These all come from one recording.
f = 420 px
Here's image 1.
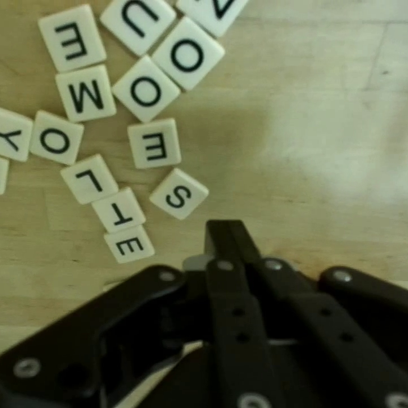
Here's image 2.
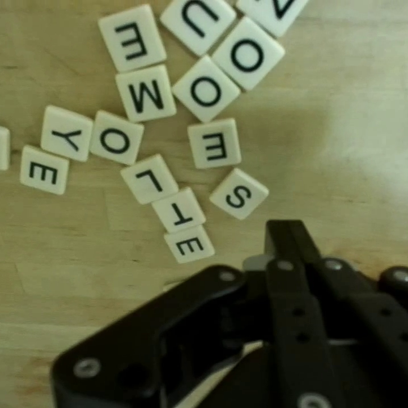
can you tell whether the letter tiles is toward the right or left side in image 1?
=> left
